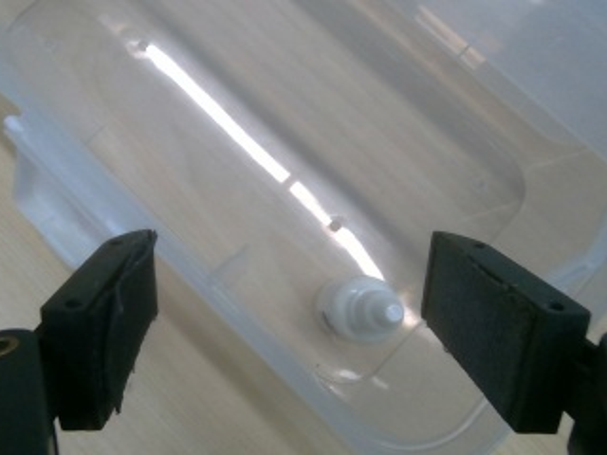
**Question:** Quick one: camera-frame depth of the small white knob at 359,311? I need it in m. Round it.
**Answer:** ~0.24 meters.

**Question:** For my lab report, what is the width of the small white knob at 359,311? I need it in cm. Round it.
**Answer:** ~4 centimeters.

